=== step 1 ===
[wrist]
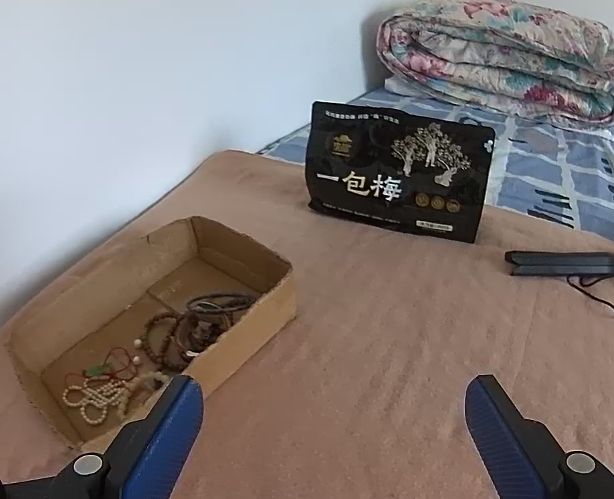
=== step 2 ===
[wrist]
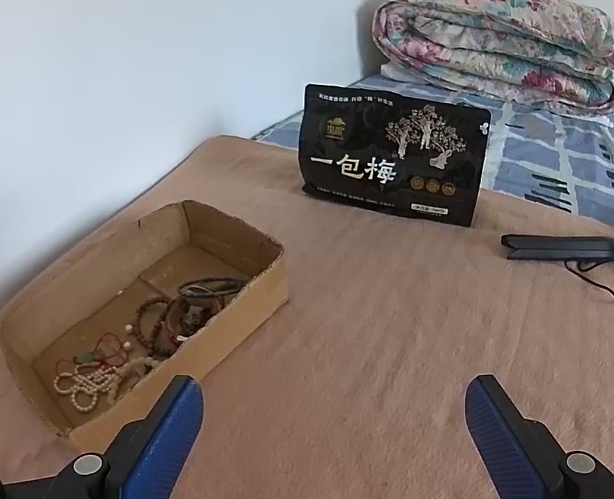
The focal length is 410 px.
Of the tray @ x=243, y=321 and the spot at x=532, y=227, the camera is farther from the spot at x=532, y=227.
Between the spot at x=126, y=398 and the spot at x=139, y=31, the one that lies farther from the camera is the spot at x=139, y=31.
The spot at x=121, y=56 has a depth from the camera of 49.7 cm.
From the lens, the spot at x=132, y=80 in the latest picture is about 53.0 cm away.
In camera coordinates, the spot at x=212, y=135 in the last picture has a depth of 71.1 cm.
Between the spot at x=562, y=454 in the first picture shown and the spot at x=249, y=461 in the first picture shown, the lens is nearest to the spot at x=562, y=454 in the first picture shown.
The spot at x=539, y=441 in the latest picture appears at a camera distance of 7.2 cm.
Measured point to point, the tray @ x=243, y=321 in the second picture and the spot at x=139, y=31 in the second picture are 45.3 cm apart.
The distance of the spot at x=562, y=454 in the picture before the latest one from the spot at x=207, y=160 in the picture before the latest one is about 69.9 cm.
